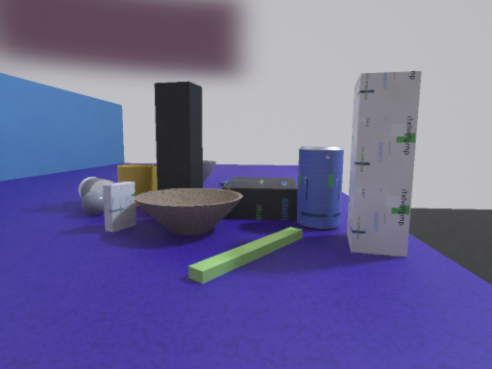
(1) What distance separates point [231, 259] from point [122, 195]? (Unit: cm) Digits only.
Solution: 22.2
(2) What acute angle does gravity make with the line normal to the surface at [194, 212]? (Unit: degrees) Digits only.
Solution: 50
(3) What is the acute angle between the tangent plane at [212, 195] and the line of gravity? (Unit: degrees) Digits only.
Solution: 39
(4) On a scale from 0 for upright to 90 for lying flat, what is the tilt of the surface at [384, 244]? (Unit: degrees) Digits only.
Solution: 0
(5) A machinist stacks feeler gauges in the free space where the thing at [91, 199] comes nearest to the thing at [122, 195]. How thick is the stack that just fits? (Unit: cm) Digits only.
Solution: 7.4
